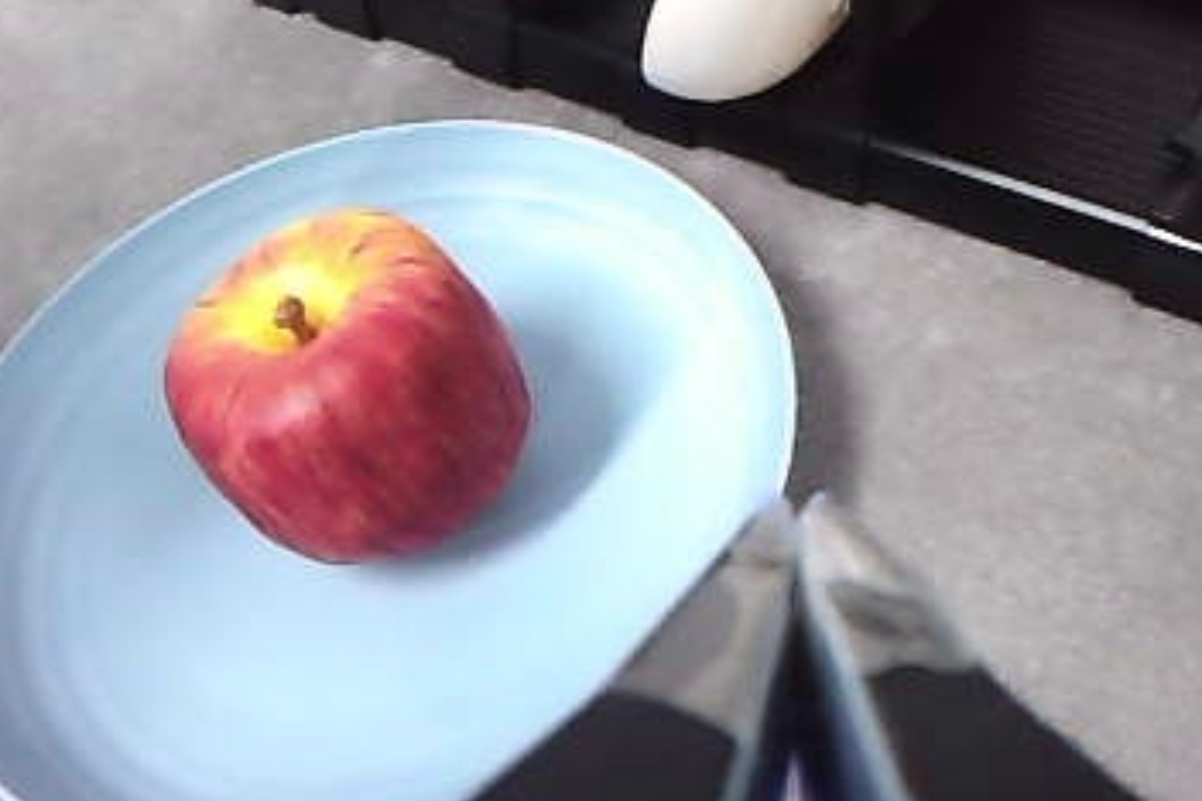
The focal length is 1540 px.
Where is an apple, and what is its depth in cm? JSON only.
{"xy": [340, 378], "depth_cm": 30.7}
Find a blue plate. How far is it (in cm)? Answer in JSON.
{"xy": [148, 676], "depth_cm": 34.1}
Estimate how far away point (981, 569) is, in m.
0.342
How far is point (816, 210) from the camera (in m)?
0.418
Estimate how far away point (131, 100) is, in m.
0.478
